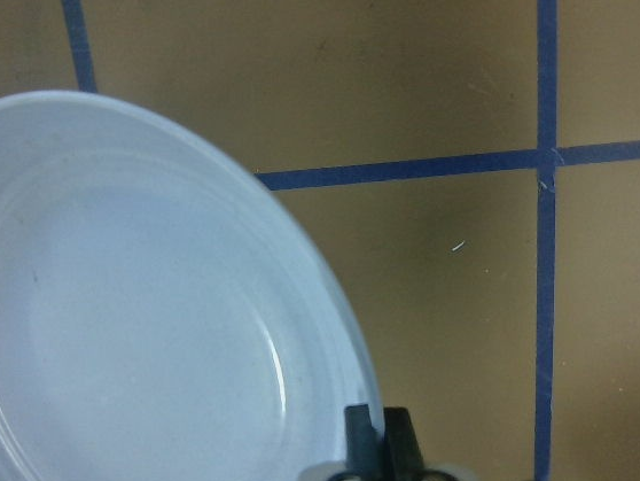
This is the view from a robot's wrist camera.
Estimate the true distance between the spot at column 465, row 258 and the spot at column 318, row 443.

About 0.154 metres.

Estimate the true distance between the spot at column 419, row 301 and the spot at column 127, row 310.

About 0.170 metres.

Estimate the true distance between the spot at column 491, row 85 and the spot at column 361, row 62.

About 0.068 metres.

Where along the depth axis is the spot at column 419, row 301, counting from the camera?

Its depth is about 0.302 metres.

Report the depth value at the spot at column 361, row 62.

About 0.274 metres.

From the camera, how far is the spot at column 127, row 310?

Somewhere near 0.186 metres.

